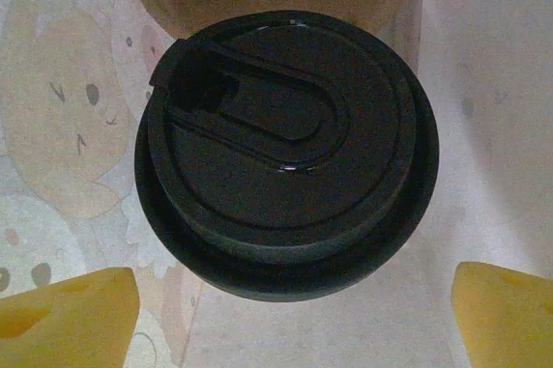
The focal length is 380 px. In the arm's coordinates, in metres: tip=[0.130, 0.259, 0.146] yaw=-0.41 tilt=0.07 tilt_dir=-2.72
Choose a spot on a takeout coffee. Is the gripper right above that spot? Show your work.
Takeout coffee: at (285, 155)
Spot straight below the gripper: (295, 283)
Error right in the picture ≈ -0.002 m
Error up in the picture ≈ 0.025 m
Picture right, in the arm's axes = (cos(yaw), sin(yaw)) = (cos(-0.41), sin(-0.41)) = (0.917, -0.399)
Picture up, in the arm's axes = (-sin(yaw), cos(yaw)) = (0.399, 0.917)
Move = error right * picture right + error up * picture up = -0.002 * (0.917, -0.399) + 0.025 * (0.399, 0.917) = (0.008, 0.024) m
Goal = tip + move = (0.130, 0.259) + (0.008, 0.024) = (0.138, 0.283) m
Distance to move = sqrt(0.008^2 + 0.024^2) = 0.025 m
Lined up (within 0.02 m)? 0.025 >= 0.02, so no
